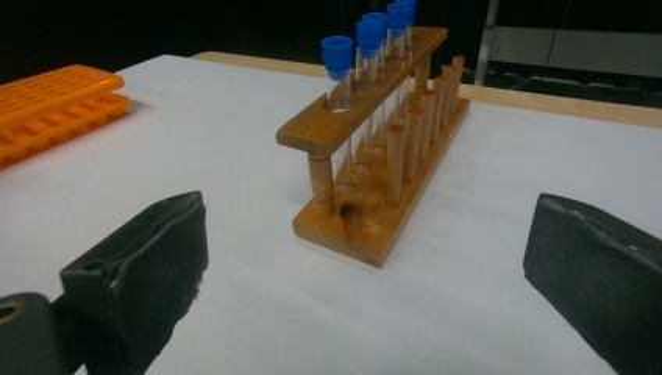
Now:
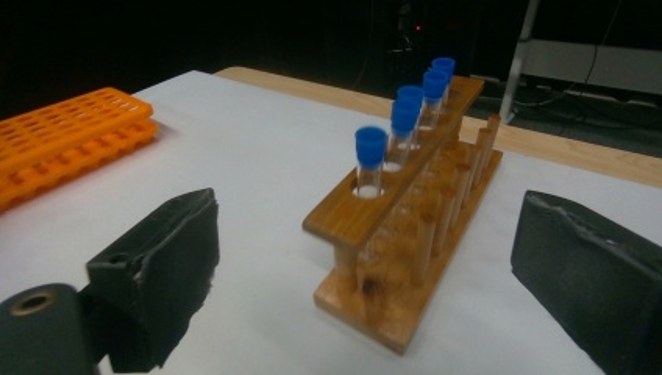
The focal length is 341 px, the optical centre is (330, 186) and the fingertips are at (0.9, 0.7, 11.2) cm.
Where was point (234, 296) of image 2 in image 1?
[216, 234]
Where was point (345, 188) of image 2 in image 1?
[317, 107]
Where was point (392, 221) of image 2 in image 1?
[367, 158]
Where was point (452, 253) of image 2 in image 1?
[425, 183]
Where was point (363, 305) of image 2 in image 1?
[341, 225]
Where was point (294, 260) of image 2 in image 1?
[272, 200]
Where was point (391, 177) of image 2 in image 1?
[359, 95]
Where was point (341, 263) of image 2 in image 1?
[316, 180]
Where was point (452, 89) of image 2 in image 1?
[416, 35]
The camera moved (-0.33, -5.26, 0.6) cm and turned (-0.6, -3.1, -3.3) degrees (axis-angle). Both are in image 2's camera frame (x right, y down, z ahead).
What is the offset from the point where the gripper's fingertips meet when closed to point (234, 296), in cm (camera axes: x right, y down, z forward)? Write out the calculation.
Match in image 1: (216, 234)
Lens distortion: small
With the camera's turn undone = (216, 234) rotated by (0.6, 3.1, 3.3) degrees = (234, 224)
Disparity in y = 224 - 296 = -72 px
Pixels from centre = 224 - 186 = 38 px
Depth = (focal length * move down - pixels from centre * move ahead) / disparity = (341 * (-5.26) - 38 * 0.6) / (-72) = (-1793.66 - 22.8) / (-72) = -1816.46 / (-72) = 25.2 cm
Right of the camera = (x - centre x) * depth / focal length = (234 - 330) * 25.2 / 341 = -7.1 cm
Down from the camera = (y - centre y) * depth / focal length = (296 - 186) * 25.2 / 341 = 8.1 cm
From the fingertips = (right, down, depth) - fingertips = (-7.1, 8.1, 25.2) - (0.9, 0.7, 11.2) = (-8.0, 7.4, 14.0) cm
Would closing now pinch that exact spot? no
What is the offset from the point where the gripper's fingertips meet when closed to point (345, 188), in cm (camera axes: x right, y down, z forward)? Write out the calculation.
Match in image 1: (317, 107)
Lens distortion: small
With the camera's turn undone = (317, 107) rotated by (0.6, 3.1, 3.3) degrees = (340, 103)
Disparity in y = 103 - 188 = -85 px
Pixels from centre = 103 - 186 = -83 px
Depth = (focal length * move down - pixels from centre * move ahead) / disparity = (341 * (-5.26) - (-83) * 0.6) / (-85) = (-1793.66 - (-49.8)) / (-85) = -1743.86 / (-85) = 20.5 cm
Right of the camera = (x - centre x) * depth / focal length = (345 - 330) * 20.5 / 341 = 0.9 cm
Down from the camera = (y - centre y) * depth / focal length = (188 - 186) * 20.5 / 341 = 0.1 cm
From the fingertips = (right, down, depth) - fingertips = (0.9, 0.1, 20.5) - (0.9, 0.7, 11.2) = (0.0, -0.6, 9.3) cm
Would closing now pinch that exact spot? no
